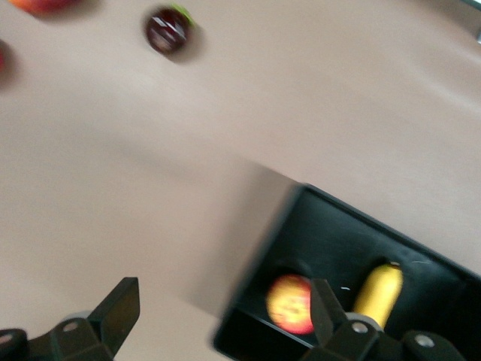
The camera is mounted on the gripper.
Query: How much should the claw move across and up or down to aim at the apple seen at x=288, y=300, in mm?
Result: Right: 70 mm; down: 112 mm
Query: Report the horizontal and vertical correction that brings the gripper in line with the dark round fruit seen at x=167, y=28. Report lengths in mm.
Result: Left: 86 mm; up: 243 mm
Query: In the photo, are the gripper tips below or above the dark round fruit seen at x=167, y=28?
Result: Below
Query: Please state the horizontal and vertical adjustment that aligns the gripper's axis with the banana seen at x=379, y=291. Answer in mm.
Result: Right: 200 mm; down: 107 mm
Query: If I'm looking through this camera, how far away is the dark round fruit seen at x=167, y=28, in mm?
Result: 372 mm
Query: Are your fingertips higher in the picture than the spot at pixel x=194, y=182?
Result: No
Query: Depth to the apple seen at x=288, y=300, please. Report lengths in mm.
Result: 386 mm
